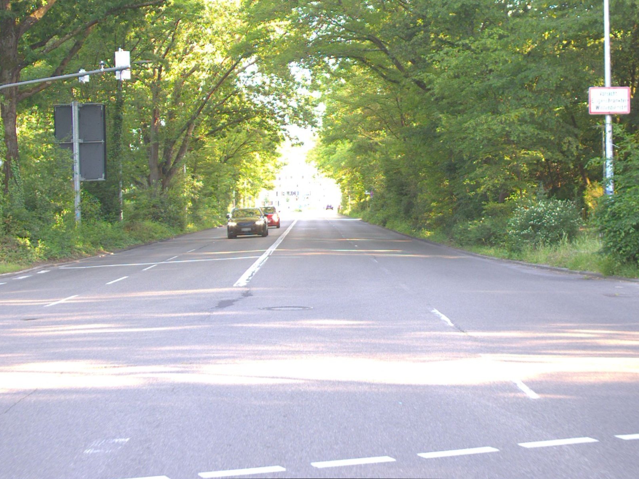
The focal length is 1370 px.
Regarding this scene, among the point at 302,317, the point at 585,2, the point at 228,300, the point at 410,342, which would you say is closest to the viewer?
the point at 410,342

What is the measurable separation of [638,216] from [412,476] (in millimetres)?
19985

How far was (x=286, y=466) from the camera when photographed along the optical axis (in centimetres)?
824

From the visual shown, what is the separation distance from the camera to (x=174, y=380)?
12283 mm

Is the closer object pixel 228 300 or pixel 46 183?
pixel 228 300

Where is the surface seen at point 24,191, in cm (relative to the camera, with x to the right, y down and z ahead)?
(-945, -152, 4384)

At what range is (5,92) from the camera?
1439 inches

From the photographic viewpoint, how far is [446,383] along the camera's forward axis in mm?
11726

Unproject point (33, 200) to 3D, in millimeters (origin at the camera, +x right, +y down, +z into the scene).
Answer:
(-9191, -1244, 44041)

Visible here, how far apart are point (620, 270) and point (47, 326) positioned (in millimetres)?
13491

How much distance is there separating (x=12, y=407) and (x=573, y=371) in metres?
5.10

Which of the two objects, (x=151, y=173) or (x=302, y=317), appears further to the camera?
(x=151, y=173)

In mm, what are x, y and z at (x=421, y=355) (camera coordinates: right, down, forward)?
(1035, 1171, 13847)

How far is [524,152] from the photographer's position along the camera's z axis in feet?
135

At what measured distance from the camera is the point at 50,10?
44.9 m

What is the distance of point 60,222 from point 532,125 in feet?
49.8

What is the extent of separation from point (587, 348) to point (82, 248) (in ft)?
107

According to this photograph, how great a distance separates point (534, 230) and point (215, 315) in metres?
18.5

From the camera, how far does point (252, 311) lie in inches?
756

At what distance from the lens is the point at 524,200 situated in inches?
1671

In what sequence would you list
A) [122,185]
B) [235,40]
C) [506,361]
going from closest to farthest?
[506,361] → [122,185] → [235,40]

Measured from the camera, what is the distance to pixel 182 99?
78881mm
